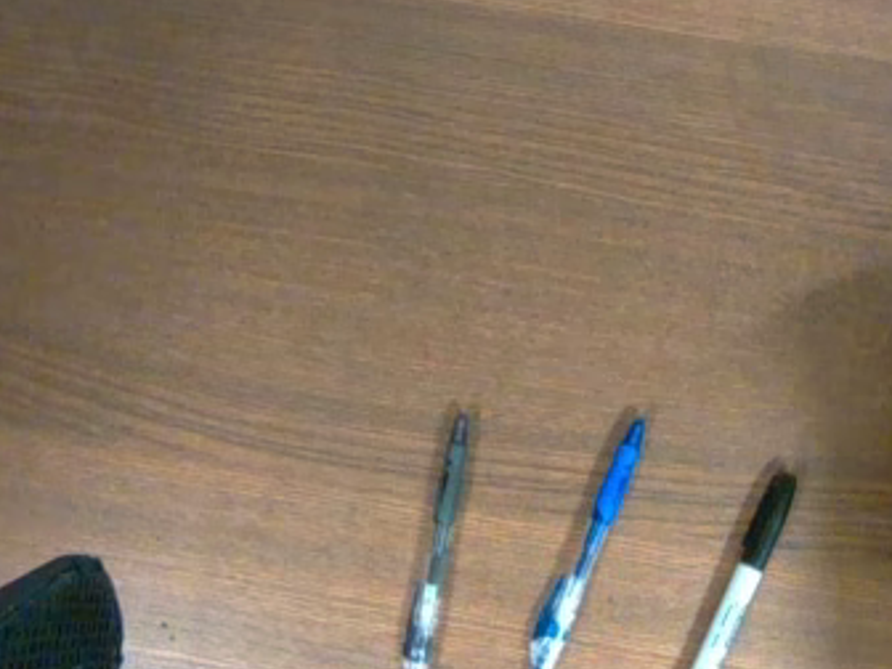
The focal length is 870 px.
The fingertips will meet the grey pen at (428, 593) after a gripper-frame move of 0.057m to the left, 0.256m down and 0.253m forward.
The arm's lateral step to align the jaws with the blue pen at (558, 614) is 0.009m to the right.
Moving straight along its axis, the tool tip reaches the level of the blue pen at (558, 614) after 0.246m.
